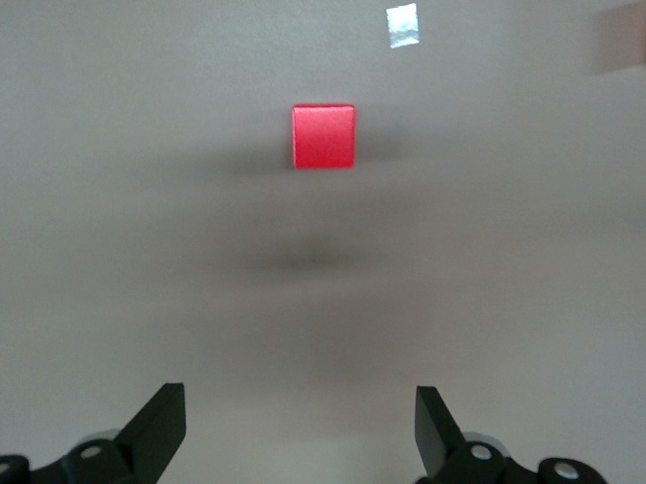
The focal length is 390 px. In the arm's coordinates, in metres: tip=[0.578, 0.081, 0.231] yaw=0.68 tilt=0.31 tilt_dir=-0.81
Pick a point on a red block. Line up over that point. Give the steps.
Red block: pixel (321, 126)
Spot straight below the gripper: (308, 215)
Offset right in the image ≈ 0.013 m
Offset up in the image ≈ 0.088 m
Image right, in the arm's axes = (cos(yaw), sin(yaw)) = (cos(0.68), sin(0.68)) = (0.778, 0.629)
Image up, in the arm's axes = (-sin(yaw), cos(yaw)) = (-0.629, 0.778)
Move = offset right × image right + offset up × image up = 0.013 × (0.778, 0.629) + 0.088 × (-0.629, 0.778) = (-0.045, 0.077) m
New position = tip + move = (0.578, 0.081) + (-0.045, 0.077) = (0.533, 0.158) m
Distance to move = √((-0.045)² + 0.077²) = 0.089 m
Already lined up (within 0.02 m)? 0.089 ≥ 0.02, so no
